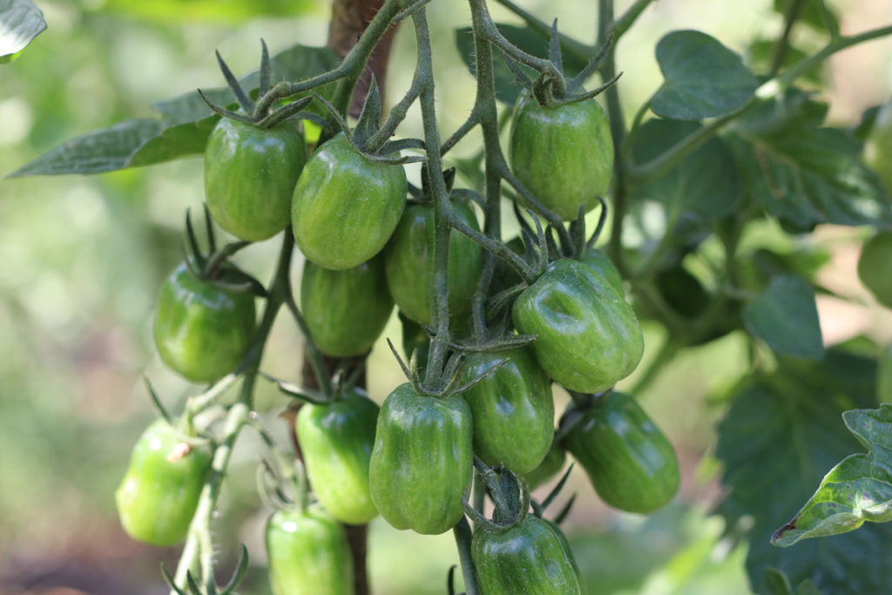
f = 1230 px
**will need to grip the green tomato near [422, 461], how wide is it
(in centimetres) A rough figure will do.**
About 3 centimetres

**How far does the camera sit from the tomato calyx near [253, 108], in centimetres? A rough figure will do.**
About 39 centimetres

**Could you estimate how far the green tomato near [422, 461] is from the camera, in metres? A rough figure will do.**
About 0.35 metres

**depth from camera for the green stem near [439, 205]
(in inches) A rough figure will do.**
About 15 inches

